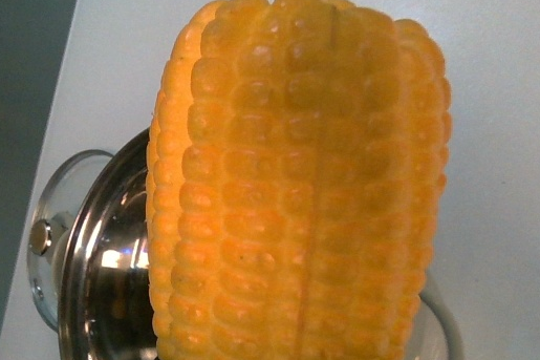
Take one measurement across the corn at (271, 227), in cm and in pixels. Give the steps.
Real size ≈ 4.6 cm
Endpoints: (148, 227), (434, 227)
Size in pixels = 434 - 148 = 286 px
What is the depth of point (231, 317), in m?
0.062
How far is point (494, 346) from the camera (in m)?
0.276
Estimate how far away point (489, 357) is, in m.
0.276
